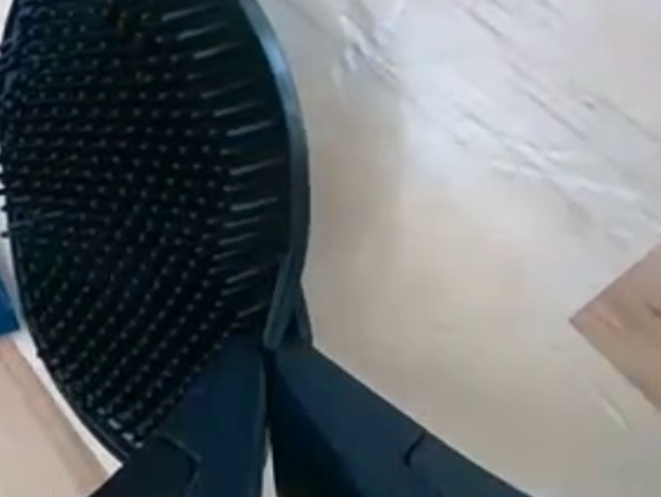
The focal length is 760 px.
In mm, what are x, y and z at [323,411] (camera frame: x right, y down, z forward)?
(-1, 17, 81)

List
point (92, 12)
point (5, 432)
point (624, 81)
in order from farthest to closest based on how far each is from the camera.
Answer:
point (5, 432) > point (92, 12) > point (624, 81)

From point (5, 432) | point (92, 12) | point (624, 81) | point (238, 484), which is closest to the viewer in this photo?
point (238, 484)

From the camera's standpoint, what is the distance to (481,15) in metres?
0.10

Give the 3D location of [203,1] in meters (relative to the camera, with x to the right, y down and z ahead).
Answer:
(-0.018, -0.035, 0.107)

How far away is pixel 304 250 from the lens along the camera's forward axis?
110 mm

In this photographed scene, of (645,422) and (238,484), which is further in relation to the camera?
(645,422)

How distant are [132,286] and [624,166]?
0.239 feet

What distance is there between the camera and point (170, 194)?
11.4 centimetres

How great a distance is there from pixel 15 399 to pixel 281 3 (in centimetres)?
10.2

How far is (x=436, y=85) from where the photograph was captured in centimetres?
10.3

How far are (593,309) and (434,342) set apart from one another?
2.1 centimetres

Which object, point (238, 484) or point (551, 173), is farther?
point (551, 173)

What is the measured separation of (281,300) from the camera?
110 mm

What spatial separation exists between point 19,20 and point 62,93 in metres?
0.02

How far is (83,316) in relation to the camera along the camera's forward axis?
0.424 ft

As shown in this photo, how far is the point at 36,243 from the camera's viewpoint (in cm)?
13.2

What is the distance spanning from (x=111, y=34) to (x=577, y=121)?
67 mm

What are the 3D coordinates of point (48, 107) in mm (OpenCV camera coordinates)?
(-48, -24, 124)

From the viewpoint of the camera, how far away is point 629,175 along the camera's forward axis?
9.5 centimetres

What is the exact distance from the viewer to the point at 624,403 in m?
0.10

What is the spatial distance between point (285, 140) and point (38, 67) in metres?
0.05
